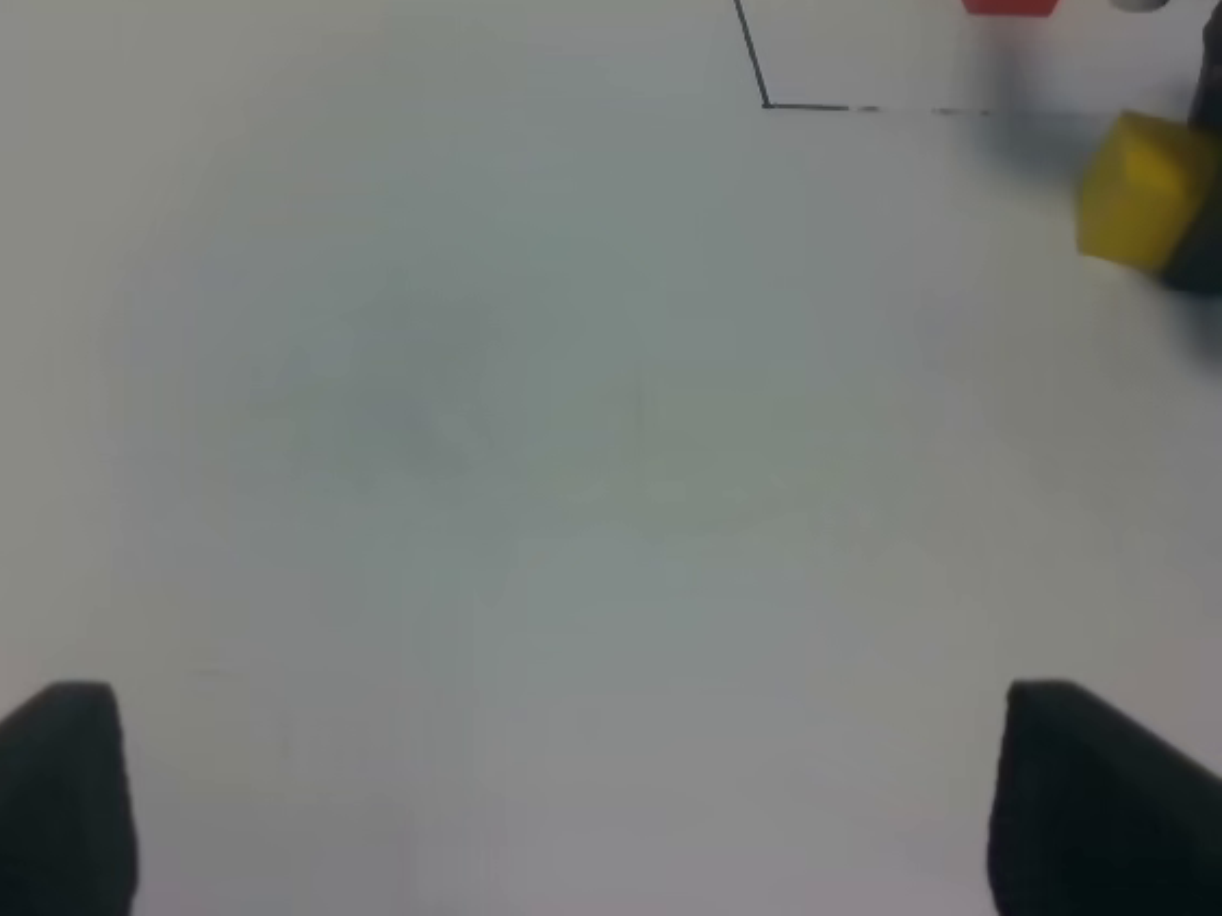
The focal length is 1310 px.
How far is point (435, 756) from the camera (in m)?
0.358
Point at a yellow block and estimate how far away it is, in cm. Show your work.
Position in the image: (1151, 172)
Endpoints: (1107, 256), (1179, 125)
Size in pixels = sqrt((1179 - 1107)^2 + (256 - 125)^2) = 149 px
True size: about 5.4 cm
Distance = focal length * true size / size in pixels = 1310 * 5.4 / 149 = 47.5 cm
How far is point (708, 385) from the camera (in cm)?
44.8
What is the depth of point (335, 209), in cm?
47.6
